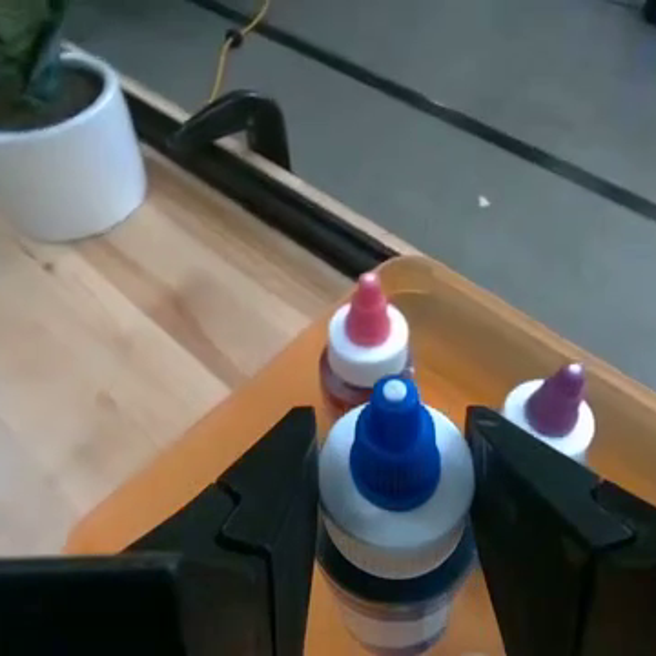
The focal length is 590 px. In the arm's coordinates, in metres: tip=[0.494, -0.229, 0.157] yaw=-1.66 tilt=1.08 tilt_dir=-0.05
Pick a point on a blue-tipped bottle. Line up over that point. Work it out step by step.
Blue-tipped bottle: at (396, 476)
Spot straight below the gripper: (394, 642)
Offset right in the image ≈ -0.001 m
Offset up in the image ≈ -0.015 m (measured in the arm's xy plane; from this camera angle, the point appears above the landing spot)
Image right, in the arm's axes = (cos(yaw), sin(yaw)) = (cos(-1.66), sin(-1.66)) = (-0.089, -0.996)
Image up, in the arm's axes = (-sin(yaw), cos(yaw)) = (0.996, -0.089)
Move = offset right * image right + offset up * image up = -0.001 * (-0.089, -0.996) + (-0.015) * (0.996, -0.089) = (-0.015, 0.002) m
New position = tip + move = (0.494, -0.229) + (-0.015, 0.002) = (0.479, -0.227) m
Length of the move = sqrt((-0.015)^2 + 0.002^2) = 0.015 m
Lined up to begin with (within 0.02 m)? 0.015 < 0.02, so yes
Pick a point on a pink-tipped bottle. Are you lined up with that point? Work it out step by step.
Pink-tipped bottle: at (369, 334)
Spot straight below the gripper: (394, 642)
Offset right in the image ≈ -0.004 m
Offset up in the image ≈ 0.066 m
Image right, in the arm's axes = (cos(yaw), sin(yaw)) = (cos(-1.66), sin(-1.66)) = (-0.089, -0.996)
Image up, in the arm's axes = (-sin(yaw), cos(yaw)) = (0.996, -0.089)
Move = offset right * image right + offset up * image up = -0.004 * (-0.089, -0.996) + 0.066 * (0.996, -0.089) = (0.066, -0.002) m
New position = tip + move = (0.494, -0.229) + (0.066, -0.002) = (0.560, -0.231) m
Length of the move = sqrt(0.066^2 + (-0.002)^2) = 0.066 m
Lined up (within 0.02 m)? 0.066 >= 0.02, so no
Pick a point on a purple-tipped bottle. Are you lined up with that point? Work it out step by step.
Purple-tipped bottle: at (545, 409)
Spot straight below the gripper: (394, 642)
Offset right in the image ≈ 0.046 m
Offset up in the image ≈ 0.037 m
Image right, in the arm's axes = (cos(yaw), sin(yaw)) = (cos(-1.66), sin(-1.66)) = (-0.089, -0.996)
Image up, in the arm's axes = (-sin(yaw), cos(yaw)) = (0.996, -0.089)
Move = offset right * image right + offset up * image up = 0.046 * (-0.089, -0.996) + 0.037 * (0.996, -0.089) = (0.033, -0.049) m
New position = tip + move = (0.494, -0.229) + (0.033, -0.049) = (0.527, -0.278) m
Length of the move = sqrt(0.033^2 + (-0.049)^2) = 0.059 m
Lined up (within 0.02 m)? 0.059 >= 0.02, so no
